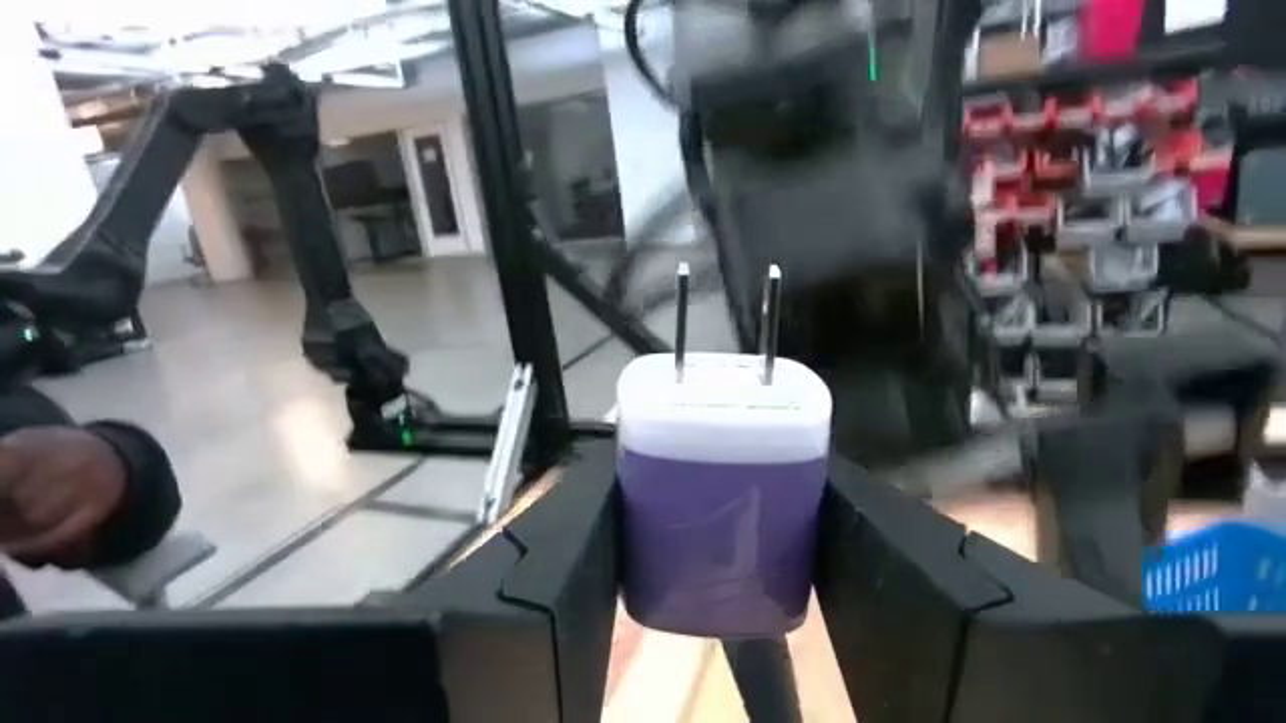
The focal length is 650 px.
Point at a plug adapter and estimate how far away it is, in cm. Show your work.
Position in the image: (722, 489)
Edges: (717, 637), (725, 354)
Size in the image = √((725 - 717)² + (637 - 354)²) = 283 px
Real size ≈ 4.1 cm
Depth = focal length · real size / size in the image = 650 · 4.1 / 283 = 9.4 cm
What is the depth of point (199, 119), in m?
0.57
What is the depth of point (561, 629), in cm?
6.1
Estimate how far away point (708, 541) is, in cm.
8.9
